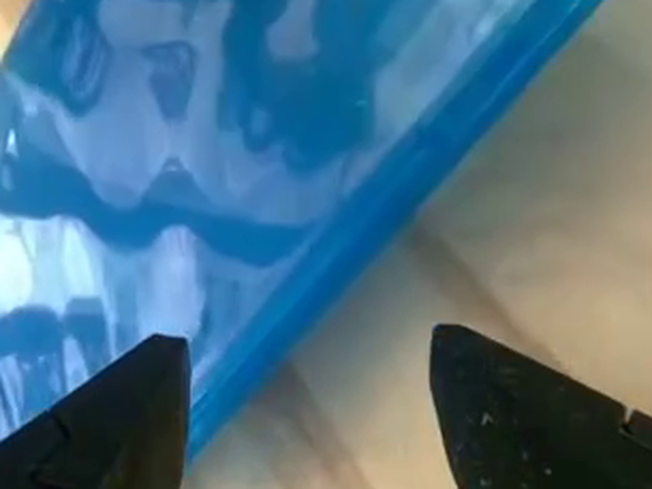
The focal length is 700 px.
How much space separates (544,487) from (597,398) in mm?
13

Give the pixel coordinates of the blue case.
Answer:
(266, 144)

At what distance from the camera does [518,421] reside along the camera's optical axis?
8.3 cm

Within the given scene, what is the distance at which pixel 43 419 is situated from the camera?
0.232 feet

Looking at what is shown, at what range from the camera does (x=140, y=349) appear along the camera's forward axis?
9.4 centimetres

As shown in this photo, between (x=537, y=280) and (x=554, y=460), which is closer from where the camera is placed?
(x=554, y=460)

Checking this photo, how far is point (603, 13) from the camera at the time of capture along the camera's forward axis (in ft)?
0.429

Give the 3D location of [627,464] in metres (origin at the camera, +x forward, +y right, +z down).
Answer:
(0.068, 0.028, 0.020)

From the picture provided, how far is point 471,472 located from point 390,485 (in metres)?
0.056

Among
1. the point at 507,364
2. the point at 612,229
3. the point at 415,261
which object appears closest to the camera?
the point at 507,364

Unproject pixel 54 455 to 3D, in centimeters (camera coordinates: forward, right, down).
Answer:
(6.3, -2.5, 2.0)

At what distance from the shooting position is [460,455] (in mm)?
99

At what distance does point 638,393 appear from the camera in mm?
120

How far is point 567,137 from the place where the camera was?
0.132 m

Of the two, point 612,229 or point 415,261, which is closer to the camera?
point 612,229

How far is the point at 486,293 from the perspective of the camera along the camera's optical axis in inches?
5.48

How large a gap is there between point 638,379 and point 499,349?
3.5cm

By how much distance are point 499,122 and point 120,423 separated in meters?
0.099
